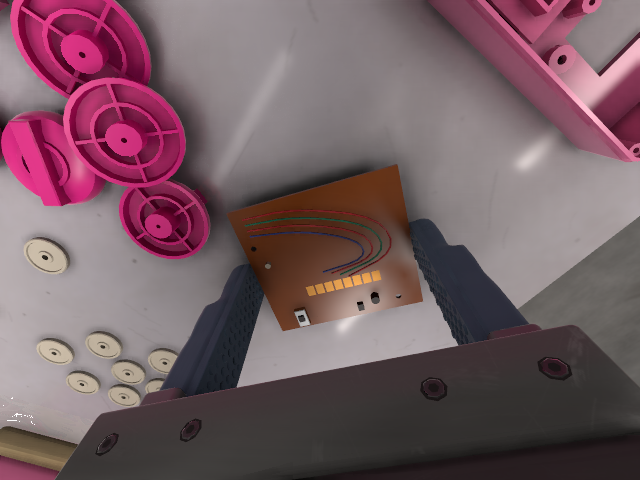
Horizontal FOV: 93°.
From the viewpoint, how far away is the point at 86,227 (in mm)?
163

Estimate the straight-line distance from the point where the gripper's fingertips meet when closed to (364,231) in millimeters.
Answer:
23

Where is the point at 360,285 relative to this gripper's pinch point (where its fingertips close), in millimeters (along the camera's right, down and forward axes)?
(15, 14, 5)

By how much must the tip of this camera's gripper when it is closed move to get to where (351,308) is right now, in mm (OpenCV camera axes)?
(11, 27, 12)

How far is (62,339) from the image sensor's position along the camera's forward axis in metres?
0.202

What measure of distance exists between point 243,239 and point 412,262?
8.4 centimetres

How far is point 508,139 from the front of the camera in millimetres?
137

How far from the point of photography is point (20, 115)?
0.127 meters

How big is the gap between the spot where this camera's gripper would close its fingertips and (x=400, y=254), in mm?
34

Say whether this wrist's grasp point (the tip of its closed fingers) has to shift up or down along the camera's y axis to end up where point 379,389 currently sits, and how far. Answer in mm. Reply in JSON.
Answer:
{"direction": "down", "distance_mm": 19}

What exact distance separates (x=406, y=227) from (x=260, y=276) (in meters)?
0.077

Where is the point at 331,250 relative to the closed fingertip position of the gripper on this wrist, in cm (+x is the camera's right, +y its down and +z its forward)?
(0.0, -0.5, -0.5)

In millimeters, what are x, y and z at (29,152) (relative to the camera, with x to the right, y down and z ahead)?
(-120, -36, 126)

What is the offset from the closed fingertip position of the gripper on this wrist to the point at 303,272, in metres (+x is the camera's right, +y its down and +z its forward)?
(-0.014, 0.007, 0.002)

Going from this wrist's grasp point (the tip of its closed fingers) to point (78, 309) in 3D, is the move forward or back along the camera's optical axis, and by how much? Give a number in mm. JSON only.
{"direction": "forward", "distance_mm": 35}

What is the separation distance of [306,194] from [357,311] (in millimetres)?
72

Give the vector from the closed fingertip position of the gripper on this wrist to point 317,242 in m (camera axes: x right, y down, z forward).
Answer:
(-0.007, -0.009, -0.007)

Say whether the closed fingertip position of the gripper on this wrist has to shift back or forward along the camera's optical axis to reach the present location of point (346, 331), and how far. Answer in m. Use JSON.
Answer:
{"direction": "forward", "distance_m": 0.038}

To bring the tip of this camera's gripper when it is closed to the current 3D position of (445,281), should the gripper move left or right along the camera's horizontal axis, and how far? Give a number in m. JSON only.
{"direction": "right", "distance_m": 0.035}

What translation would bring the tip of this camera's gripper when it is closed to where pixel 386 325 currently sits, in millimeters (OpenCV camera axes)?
(35, 43, 35)
